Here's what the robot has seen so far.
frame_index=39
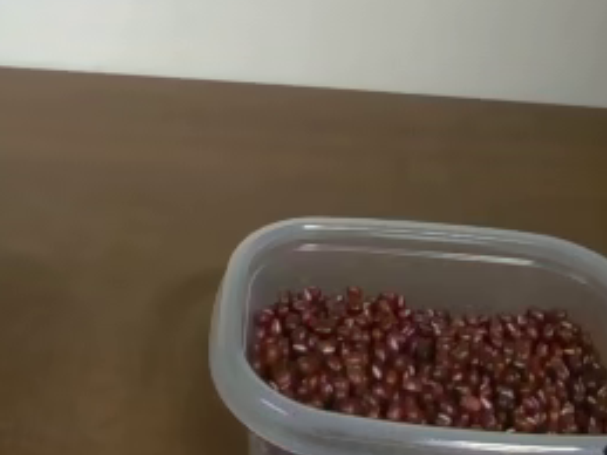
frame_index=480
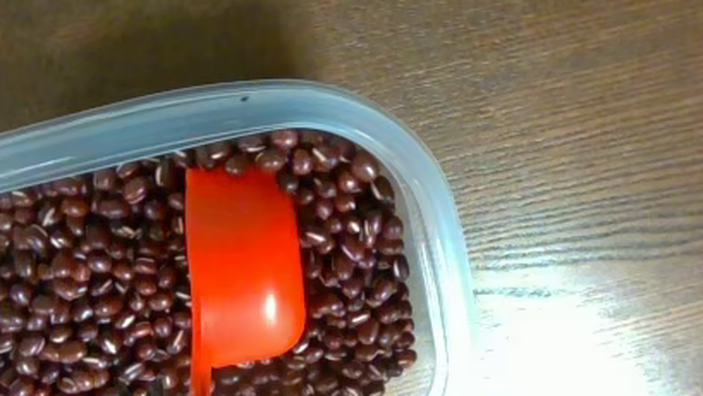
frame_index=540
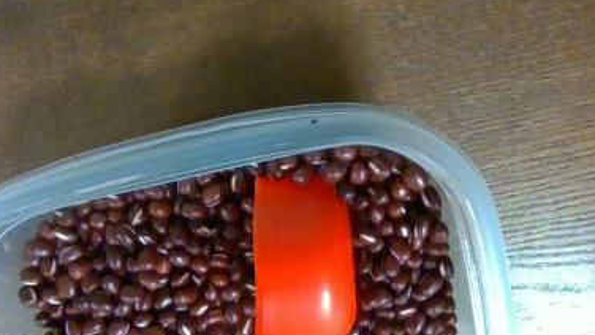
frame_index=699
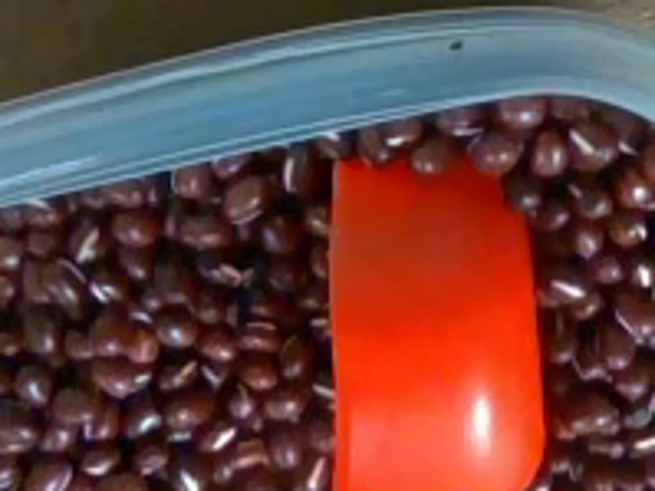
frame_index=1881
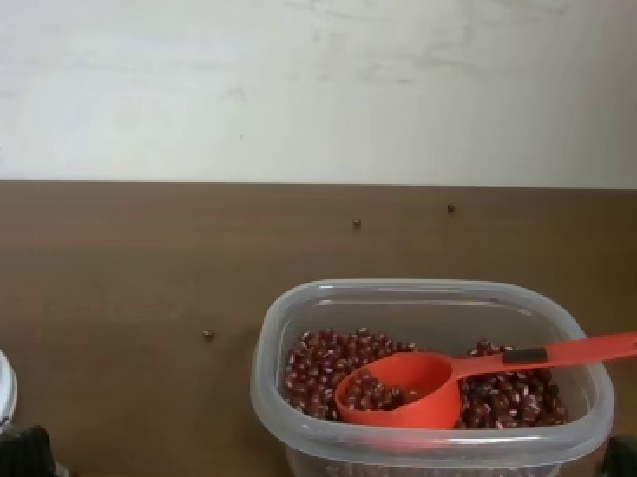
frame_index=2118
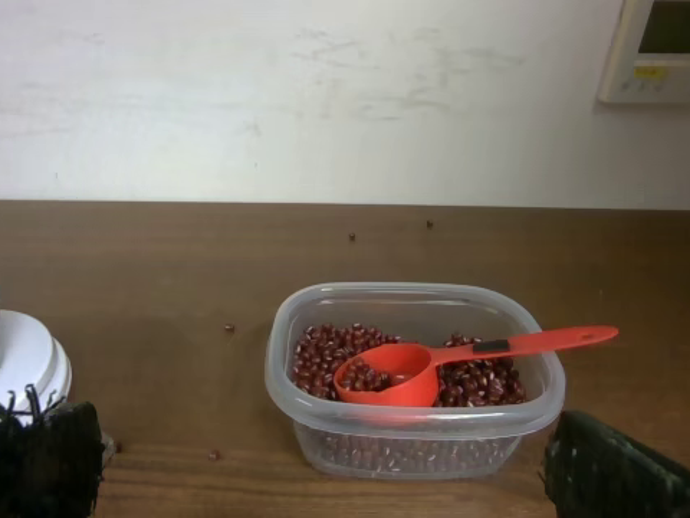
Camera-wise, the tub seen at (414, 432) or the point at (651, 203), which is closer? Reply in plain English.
The tub seen at (414, 432), by the look of it.

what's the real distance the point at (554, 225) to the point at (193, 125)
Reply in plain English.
About 0.466 meters apart.

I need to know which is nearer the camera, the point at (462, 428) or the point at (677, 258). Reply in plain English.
The point at (462, 428) is closer to the camera.

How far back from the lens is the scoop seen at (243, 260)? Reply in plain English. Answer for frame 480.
It's 0.142 meters away.

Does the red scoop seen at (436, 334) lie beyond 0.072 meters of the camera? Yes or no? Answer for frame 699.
yes

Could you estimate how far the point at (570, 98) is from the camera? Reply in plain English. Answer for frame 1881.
I'd say 0.576 meters.

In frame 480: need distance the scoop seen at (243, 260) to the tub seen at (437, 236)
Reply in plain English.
0.050 meters or so.

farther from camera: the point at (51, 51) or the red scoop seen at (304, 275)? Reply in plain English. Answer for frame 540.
The point at (51, 51), I'd say.

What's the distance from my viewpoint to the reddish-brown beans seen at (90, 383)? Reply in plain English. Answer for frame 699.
0.175 meters.

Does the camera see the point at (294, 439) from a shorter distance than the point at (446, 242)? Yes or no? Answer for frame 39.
yes

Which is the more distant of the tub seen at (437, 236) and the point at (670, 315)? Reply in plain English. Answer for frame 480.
The farther one is the point at (670, 315).

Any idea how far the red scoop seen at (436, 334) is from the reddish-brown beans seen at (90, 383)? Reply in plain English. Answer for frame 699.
About 0.059 meters.

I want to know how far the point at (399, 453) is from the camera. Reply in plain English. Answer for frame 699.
The camera is 0.148 meters from the point at (399, 453).

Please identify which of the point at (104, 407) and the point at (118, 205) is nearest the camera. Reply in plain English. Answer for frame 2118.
It looks like the point at (104, 407) is nearer.

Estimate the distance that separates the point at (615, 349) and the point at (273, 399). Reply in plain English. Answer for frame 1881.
0.155 meters

